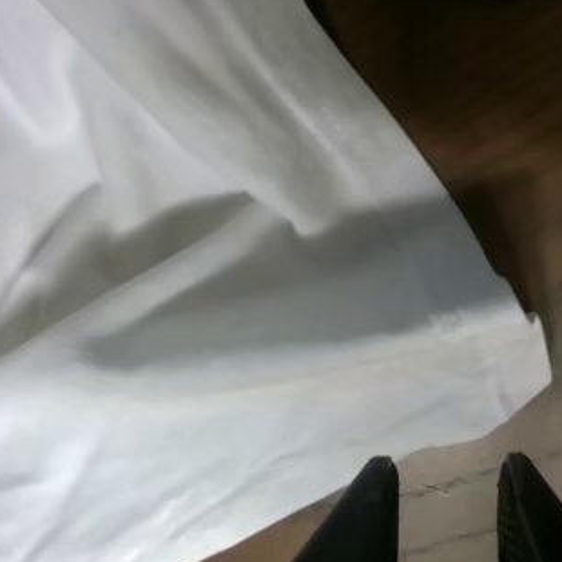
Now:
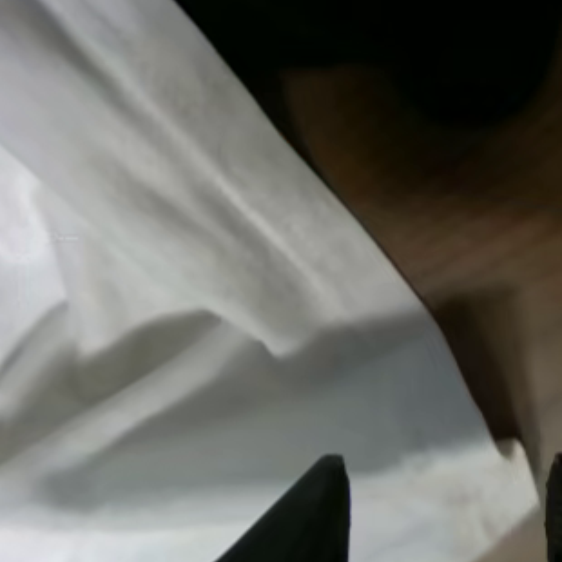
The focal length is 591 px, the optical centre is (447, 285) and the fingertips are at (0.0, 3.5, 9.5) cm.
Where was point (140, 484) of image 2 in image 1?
[178, 349]
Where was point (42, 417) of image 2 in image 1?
[77, 293]
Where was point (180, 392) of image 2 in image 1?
[212, 267]
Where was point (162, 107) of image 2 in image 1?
out of view
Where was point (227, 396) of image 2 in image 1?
[256, 274]
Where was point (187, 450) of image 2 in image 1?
[221, 320]
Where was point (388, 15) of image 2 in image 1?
out of view
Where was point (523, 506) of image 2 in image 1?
[538, 383]
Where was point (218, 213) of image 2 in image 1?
[252, 89]
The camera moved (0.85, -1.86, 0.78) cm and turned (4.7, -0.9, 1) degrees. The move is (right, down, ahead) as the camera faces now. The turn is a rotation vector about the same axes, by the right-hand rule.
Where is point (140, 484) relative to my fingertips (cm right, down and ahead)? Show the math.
Match in image 1: (178, 349)
Lens distortion: small
With the camera's turn undone = (178, 349) rotated by (-4.7, 0.9, -1) degrees = (187, 403)
Shift in y = 403 - 484 = -81 px
Pixels from centre = 403 - 285 = 118 px
Depth = (focal length * move down - pixels from centre * move ahead) / shift = (591 * (-1.86) - 118 * 0.78) / (-81) = (-1099.26 - 92.04) / (-81) = -1191.3 / (-81) = 14.7 cm
Right of the camera = (x - centre x) * depth / focal length = (140 - 447) * 14.7 / 591 = -7.6 cm
Down from the camera = (y - centre y) * depth / focal length = (484 - 285) * 14.7 / 591 = 4.9 cm
Offset = (right, down, depth) - fingertips = (-7.6, 4.9, 14.7) - (0.0, 3.5, 9.5) = (-7.6, 1.4, 5.2) cm
Would closing now pinch that exact spot? no
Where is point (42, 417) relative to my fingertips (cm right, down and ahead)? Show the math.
Match in image 1: (77, 293)
Lens distortion: small
With the camera's turn undone = (77, 293) rotated by (-4.7, 0.9, -1) degrees = (89, 348)
Shift in y = 348 - 417 = -69 px
Pixels from centre = 348 - 285 = 63 px
Depth = (focal length * move down - pixels from centre * move ahead) / shift = (591 * (-1.86) - 63 * 0.78) / (-69) = (-1099.26 - 49.14) / (-69) = -1148.4 / (-69) = 16.6 cm
Right of the camera ~ -11.5 cm
Down from the camera ~ 3.8 cm
Offset = (right, down, depth) - fingertips = (-11.5, 3.8, 16.6) - (0.0, 3.5, 9.5) = (-11.5, 0.3, 7.1) cm
Would closing now pinch that exact spot? no
